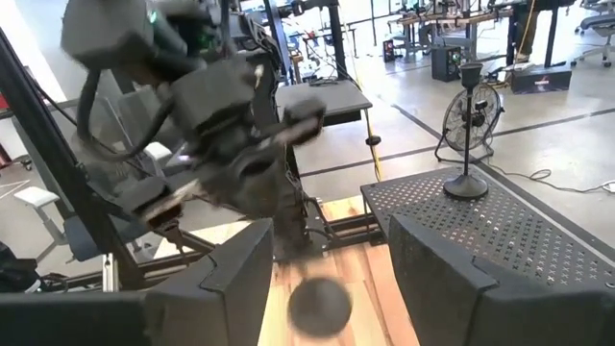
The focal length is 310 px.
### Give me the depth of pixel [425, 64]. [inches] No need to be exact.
221 inches

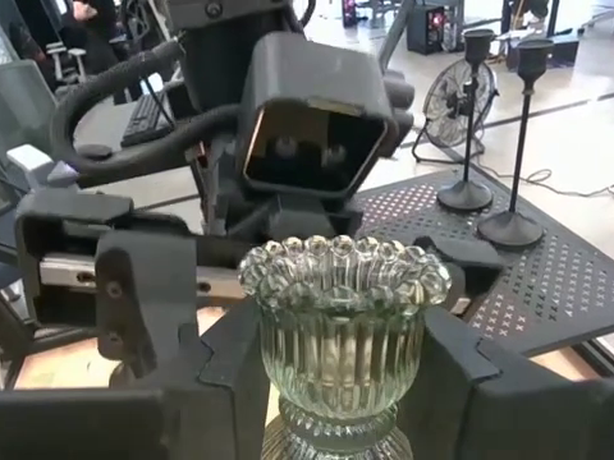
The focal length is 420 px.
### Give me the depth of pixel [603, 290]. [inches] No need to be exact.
16 inches

